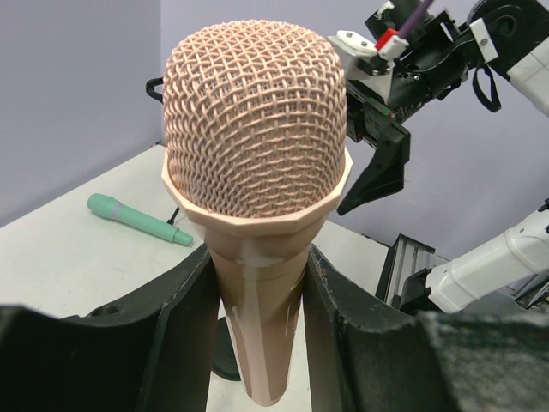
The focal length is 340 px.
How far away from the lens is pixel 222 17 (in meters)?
0.764

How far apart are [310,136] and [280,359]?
0.116 m

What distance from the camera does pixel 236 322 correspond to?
0.131 meters

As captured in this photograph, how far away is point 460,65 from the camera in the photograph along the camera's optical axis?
13.66 inches

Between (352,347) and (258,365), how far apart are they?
4.55 inches

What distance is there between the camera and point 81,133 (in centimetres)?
74.4

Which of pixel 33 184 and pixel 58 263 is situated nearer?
pixel 58 263

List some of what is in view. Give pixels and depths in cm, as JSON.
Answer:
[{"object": "peach-pink microphone", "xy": [256, 172], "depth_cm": 7.3}]

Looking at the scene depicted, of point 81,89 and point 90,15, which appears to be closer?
point 90,15

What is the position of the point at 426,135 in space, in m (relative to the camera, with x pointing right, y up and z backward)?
(0.330, 0.160, -0.719)

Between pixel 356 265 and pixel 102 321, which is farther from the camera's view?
pixel 356 265

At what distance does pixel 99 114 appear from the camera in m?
0.770

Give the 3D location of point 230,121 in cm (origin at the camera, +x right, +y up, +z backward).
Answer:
(-0.9, 1.8, -6.8)

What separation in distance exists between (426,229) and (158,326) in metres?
0.861

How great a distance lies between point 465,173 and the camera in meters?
0.728

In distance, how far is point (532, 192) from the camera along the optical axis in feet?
2.283

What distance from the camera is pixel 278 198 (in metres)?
0.077

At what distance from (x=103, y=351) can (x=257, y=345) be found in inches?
3.81
